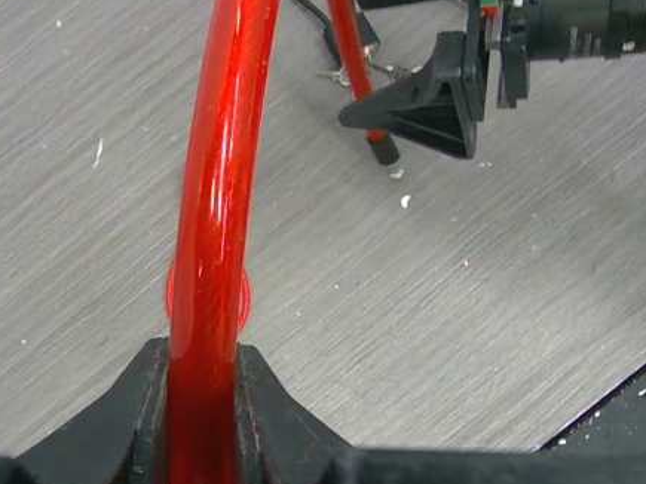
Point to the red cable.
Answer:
[220, 178]

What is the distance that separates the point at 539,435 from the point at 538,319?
0.080 m

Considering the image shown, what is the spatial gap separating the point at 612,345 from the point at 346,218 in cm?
20.4

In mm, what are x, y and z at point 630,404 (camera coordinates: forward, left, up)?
(475, -207, -112)

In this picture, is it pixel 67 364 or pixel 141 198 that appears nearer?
pixel 67 364

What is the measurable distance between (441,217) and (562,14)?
20.5 cm

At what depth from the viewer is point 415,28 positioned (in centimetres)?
53.3

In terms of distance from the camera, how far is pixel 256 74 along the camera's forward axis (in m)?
0.116

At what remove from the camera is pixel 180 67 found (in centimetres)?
51.6

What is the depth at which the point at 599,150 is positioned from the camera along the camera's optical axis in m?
0.517

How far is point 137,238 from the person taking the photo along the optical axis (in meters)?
0.482

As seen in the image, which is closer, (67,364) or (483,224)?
(67,364)

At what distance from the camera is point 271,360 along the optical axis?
1.534 feet

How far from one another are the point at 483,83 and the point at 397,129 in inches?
3.09

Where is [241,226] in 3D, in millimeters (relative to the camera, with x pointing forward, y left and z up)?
(113, 15, 3)

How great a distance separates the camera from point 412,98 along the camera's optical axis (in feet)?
1.134

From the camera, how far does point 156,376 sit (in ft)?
0.363

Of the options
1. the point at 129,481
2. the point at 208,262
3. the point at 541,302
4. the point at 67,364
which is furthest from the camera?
the point at 541,302
